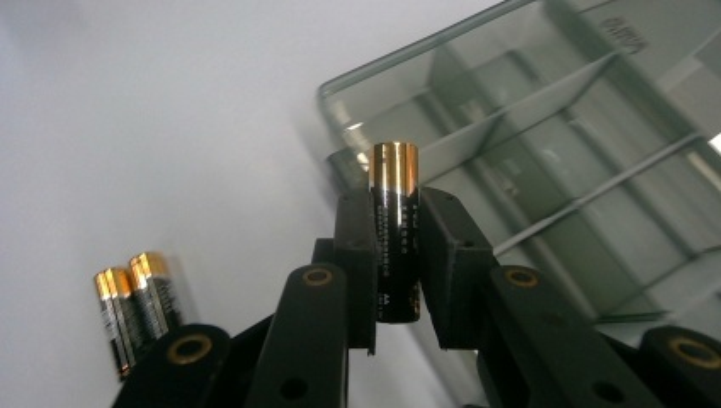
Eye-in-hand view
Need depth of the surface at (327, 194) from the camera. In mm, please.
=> 189 millimetres.
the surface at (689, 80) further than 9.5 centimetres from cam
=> Yes
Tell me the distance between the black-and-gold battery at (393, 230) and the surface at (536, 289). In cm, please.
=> Somewhere around 3.6 centimetres.
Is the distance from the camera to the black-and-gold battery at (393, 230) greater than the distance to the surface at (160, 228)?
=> No
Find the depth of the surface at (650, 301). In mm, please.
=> About 128 millimetres from the camera.
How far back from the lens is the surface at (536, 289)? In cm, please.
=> Roughly 6.6 centimetres from the viewpoint.
